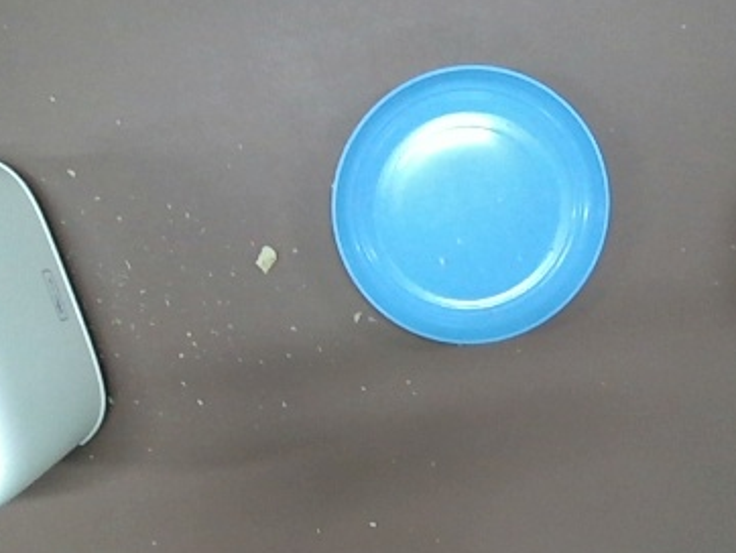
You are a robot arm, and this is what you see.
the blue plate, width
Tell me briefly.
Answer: Close to 19.7cm.
